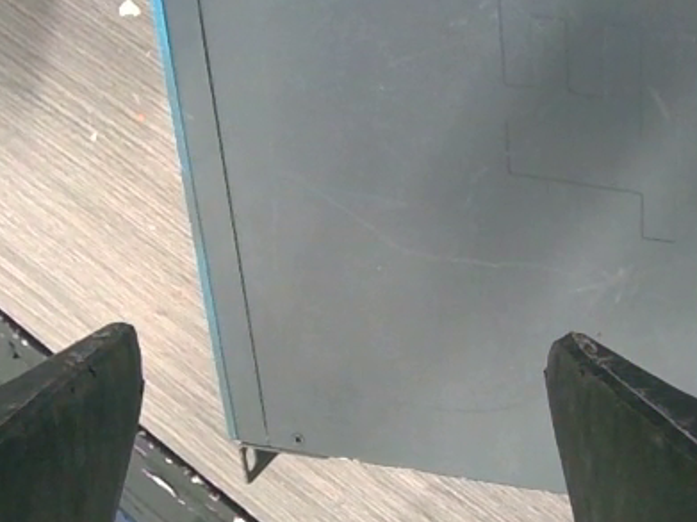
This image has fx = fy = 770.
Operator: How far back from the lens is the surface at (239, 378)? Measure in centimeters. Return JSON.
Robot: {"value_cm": 30.6}
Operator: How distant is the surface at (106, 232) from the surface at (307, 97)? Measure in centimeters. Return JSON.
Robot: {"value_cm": 16.1}
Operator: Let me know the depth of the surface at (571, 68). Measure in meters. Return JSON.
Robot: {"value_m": 0.215}
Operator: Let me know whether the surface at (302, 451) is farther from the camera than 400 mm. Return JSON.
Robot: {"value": false}
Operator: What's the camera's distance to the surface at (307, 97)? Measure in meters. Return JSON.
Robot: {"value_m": 0.254}
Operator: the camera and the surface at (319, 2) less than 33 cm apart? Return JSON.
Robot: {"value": true}
